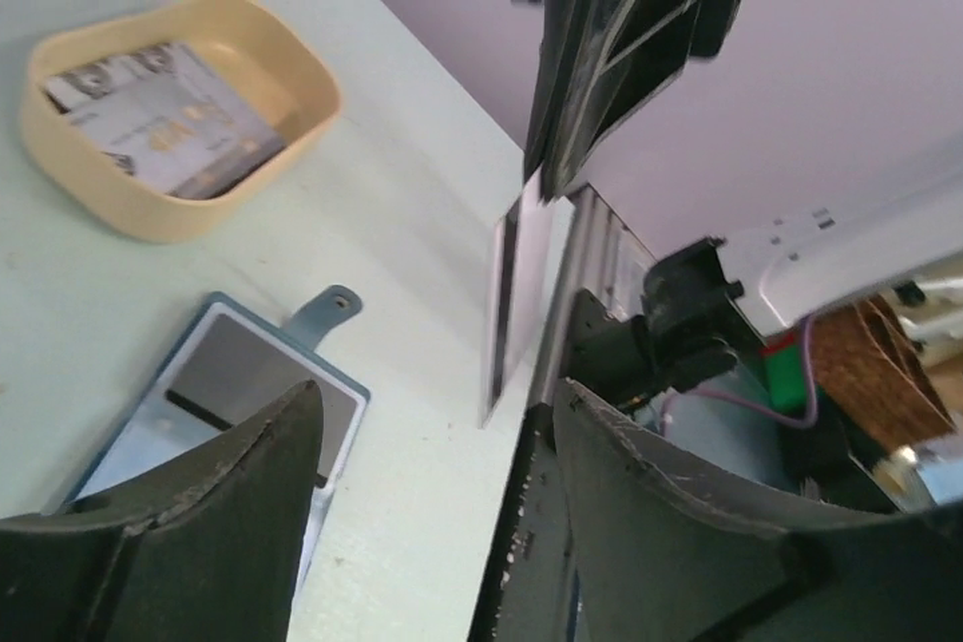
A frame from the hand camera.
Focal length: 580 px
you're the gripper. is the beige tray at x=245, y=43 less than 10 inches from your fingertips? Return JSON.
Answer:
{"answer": false}
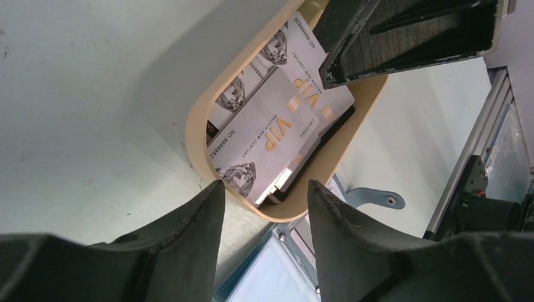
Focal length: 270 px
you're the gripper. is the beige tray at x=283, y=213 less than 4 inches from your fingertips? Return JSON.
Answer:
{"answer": true}
